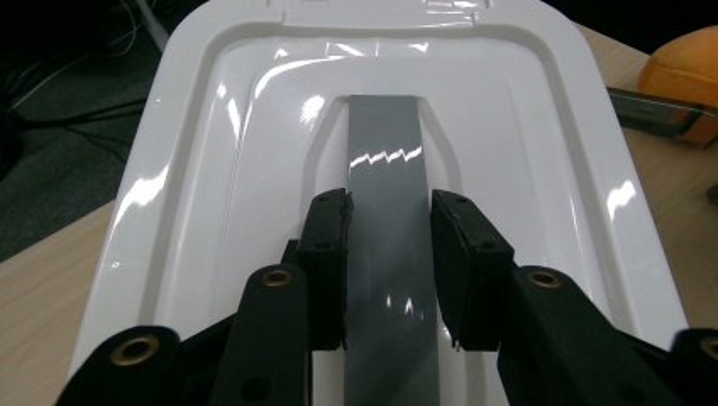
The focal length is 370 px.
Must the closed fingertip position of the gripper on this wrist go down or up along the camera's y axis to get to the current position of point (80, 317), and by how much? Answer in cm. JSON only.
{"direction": "down", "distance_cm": 9.7}

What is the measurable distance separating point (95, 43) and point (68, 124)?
0.482 m

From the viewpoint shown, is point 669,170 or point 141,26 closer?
point 669,170

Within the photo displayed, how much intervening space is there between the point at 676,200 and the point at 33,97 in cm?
207.4

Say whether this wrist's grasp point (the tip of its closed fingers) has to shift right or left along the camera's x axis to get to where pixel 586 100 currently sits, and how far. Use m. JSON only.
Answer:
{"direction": "right", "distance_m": 0.077}

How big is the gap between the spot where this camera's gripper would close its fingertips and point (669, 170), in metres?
0.426

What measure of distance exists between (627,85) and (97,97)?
177.2 centimetres

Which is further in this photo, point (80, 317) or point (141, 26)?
point (141, 26)

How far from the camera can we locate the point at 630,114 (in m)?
0.410

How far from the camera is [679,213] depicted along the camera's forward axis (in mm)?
360

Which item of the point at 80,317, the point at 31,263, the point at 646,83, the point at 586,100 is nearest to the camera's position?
the point at 586,100

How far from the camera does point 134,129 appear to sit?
1.382 metres

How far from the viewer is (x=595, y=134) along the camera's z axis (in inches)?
5.09

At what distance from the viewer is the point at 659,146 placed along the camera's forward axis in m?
0.406

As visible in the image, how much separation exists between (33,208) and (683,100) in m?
1.640

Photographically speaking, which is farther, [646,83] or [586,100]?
[646,83]

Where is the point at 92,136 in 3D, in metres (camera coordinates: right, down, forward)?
(-1.004, -0.253, 1.371)

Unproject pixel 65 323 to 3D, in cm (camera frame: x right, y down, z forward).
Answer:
(-26.6, 10.9, 33.0)

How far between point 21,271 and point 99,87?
149.4 centimetres

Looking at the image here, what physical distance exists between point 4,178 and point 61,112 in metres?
0.331

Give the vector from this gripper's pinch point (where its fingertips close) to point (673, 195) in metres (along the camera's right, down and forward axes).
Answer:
(0.311, -0.016, 0.259)

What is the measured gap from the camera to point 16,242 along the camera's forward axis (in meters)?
1.134

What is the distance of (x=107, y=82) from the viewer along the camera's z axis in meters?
1.541

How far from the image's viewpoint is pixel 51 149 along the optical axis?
1.346 meters

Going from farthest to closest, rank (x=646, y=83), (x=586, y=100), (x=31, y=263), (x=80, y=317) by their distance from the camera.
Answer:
(x=646, y=83), (x=31, y=263), (x=80, y=317), (x=586, y=100)

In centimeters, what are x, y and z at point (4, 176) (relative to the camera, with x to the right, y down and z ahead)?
(-124.6, -9.3, 128.2)

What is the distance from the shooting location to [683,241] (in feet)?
1.132
